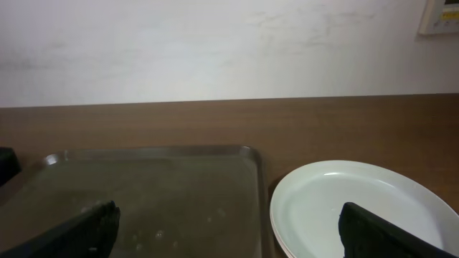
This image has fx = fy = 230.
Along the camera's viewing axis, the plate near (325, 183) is 32.5 centimeters out.
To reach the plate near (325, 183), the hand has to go right.
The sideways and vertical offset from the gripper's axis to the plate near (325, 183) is 13.7 centimeters right and 13.5 centimeters down.
